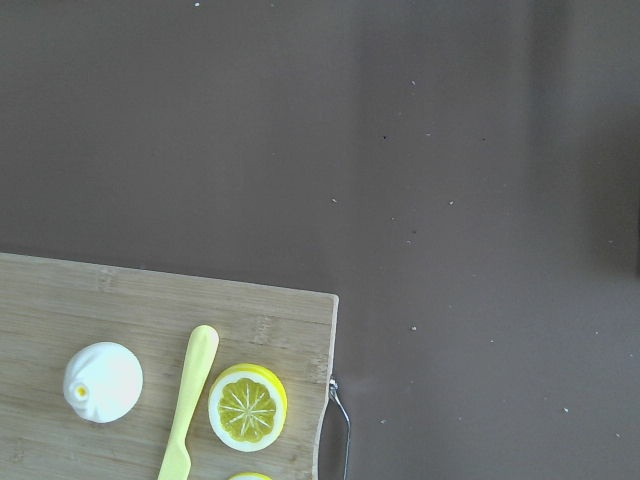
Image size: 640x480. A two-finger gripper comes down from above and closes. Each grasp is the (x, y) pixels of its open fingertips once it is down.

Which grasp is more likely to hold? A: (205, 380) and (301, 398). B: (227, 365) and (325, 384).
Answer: A

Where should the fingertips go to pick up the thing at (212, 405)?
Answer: [[211, 364], [289, 444]]

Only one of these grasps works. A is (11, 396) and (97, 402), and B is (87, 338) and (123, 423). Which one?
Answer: B

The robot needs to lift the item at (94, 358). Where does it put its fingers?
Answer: [[89, 331], [131, 426]]

